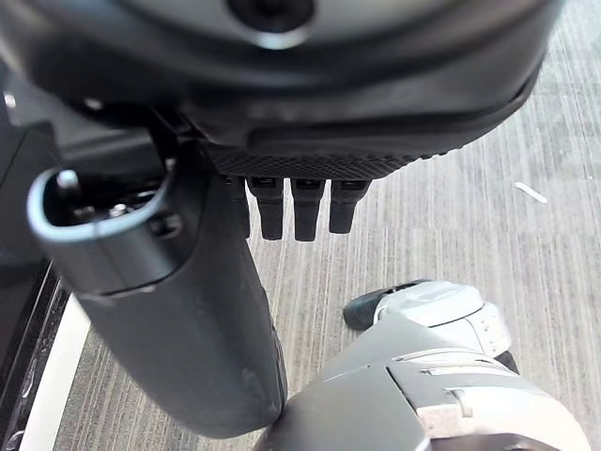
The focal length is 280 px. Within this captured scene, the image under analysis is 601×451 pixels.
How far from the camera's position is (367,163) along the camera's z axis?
81 mm

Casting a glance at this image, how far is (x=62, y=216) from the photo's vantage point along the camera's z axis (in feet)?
0.14

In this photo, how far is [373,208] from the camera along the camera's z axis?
0.72m

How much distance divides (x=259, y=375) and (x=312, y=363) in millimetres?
599

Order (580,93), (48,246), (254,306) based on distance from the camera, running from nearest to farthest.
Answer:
1. (48,246)
2. (254,306)
3. (580,93)

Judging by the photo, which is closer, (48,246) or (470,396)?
(48,246)

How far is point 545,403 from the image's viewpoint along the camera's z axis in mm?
89

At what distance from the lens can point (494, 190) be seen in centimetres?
69.1

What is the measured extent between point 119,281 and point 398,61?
1.98 inches

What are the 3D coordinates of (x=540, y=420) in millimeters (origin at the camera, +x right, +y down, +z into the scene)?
(73, 56, 85)

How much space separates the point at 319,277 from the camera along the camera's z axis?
679 mm

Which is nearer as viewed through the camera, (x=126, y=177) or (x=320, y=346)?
(x=126, y=177)

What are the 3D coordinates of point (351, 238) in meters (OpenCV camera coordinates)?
(0.130, 0.006, 0.702)

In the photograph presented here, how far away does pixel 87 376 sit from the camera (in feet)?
2.09

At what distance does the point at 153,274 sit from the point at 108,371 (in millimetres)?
774

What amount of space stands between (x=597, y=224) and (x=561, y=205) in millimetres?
81

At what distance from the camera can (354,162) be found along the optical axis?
0.08 m

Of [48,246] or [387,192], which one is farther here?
[387,192]

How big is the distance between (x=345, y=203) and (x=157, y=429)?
0.67m

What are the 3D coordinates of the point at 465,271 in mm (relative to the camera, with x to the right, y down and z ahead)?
(374, 80, 641)

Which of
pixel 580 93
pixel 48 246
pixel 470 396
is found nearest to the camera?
pixel 48 246

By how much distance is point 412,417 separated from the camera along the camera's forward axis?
0.08 meters

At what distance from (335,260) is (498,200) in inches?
16.33
